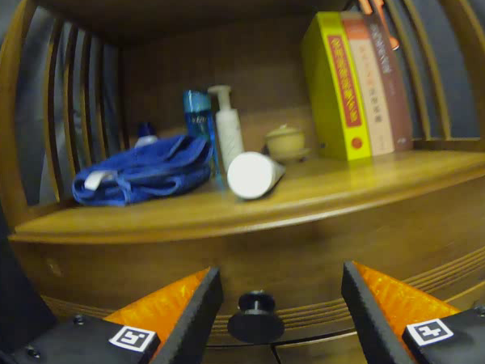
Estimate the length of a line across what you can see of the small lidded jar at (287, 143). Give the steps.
Real size: about 7.5 cm
Opposite edges: (267, 150), (306, 138)
Size in pixels = sqrt((306 - 267)^2 + (150 - 138)^2) = 41 px
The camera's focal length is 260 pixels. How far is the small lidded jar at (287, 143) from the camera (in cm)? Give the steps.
Depth = focal length * real size / size in pixels = 260 * 7.5 / 41 = 47.6 cm
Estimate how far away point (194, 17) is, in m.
0.461
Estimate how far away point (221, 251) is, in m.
0.185
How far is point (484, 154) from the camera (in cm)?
22.7
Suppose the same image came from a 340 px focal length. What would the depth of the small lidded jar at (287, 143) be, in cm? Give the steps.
Depth = focal length * real size / size in pixels = 340 * 7.5 / 41 = 62.2 cm
